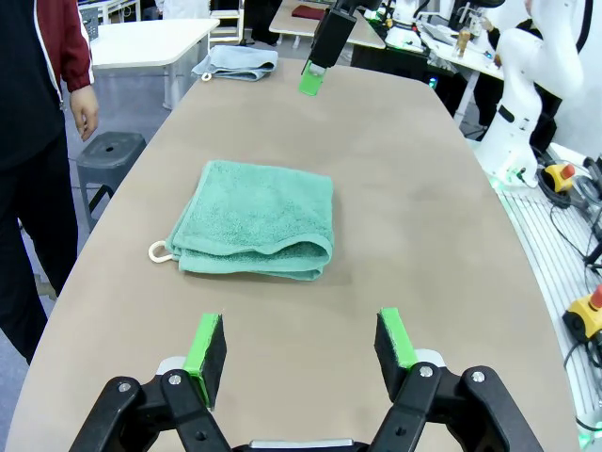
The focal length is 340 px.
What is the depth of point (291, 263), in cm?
37.4
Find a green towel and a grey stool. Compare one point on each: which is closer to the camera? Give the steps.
Green towel: pixel (256, 218), depth ≈ 41.7 cm
Grey stool: pixel (107, 159), depth ≈ 120.4 cm
Depths: 41.7 < 120.4
Answer: green towel
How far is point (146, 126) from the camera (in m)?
2.17
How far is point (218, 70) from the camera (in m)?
0.71
